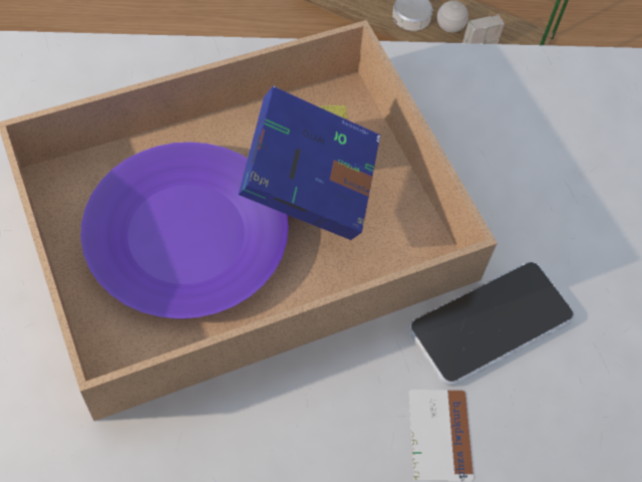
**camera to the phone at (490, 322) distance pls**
90.0 cm.

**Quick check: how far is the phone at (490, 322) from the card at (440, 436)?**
12.5 cm.

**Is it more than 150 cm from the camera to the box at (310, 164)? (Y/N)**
N.

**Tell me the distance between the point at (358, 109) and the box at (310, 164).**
17.2 cm.

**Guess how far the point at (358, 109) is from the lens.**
103.0 cm.

